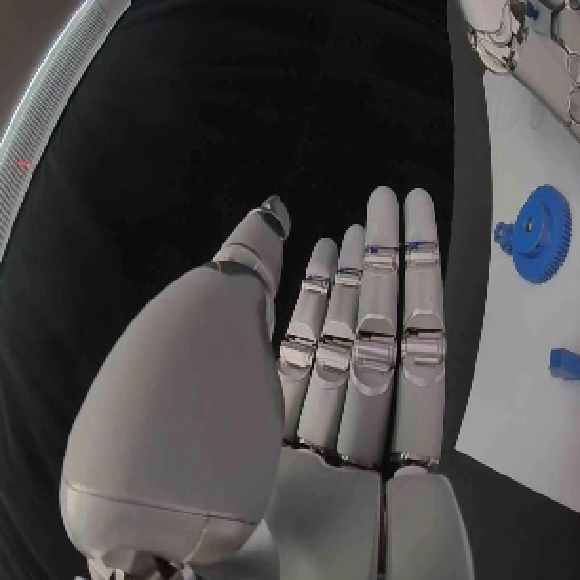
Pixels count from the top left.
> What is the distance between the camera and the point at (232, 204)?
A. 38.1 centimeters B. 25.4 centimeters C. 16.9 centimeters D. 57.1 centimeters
D
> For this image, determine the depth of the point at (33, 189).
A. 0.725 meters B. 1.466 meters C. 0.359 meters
A
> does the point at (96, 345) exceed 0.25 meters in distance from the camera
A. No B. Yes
B
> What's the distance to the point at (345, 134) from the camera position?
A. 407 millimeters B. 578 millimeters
B
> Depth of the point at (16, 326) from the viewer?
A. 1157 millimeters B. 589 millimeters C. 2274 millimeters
B
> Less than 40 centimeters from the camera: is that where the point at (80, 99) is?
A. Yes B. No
B
